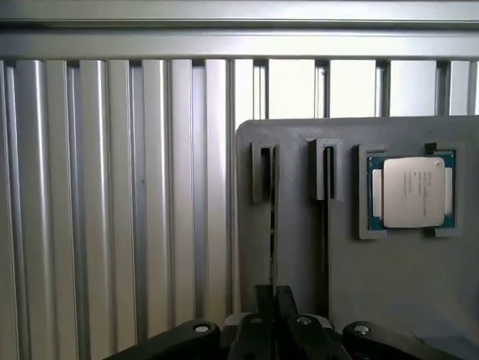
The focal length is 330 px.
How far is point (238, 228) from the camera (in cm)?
21.6
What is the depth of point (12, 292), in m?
0.218
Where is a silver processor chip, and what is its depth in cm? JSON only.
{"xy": [415, 196], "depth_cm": 19.4}
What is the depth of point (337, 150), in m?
0.204
